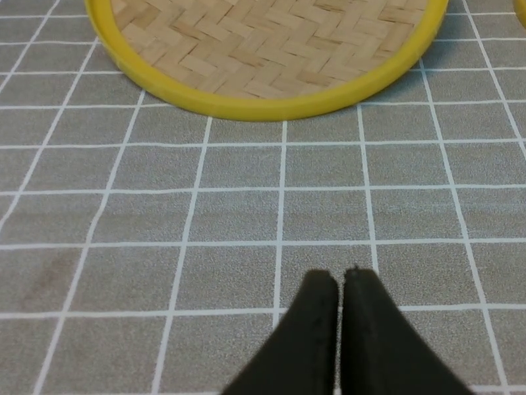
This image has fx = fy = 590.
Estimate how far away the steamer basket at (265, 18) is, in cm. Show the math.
Actual size ≈ 23.0 cm
Edges: (91, 20), (441, 20)
Size in pixels = 441 − 91 = 350 px
Depth = focal length × actual size / size in pixels = 590 × 23.0 / 350 = 38.8 cm
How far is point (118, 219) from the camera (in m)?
0.307
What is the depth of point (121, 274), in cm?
28.1
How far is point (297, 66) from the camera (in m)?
0.395
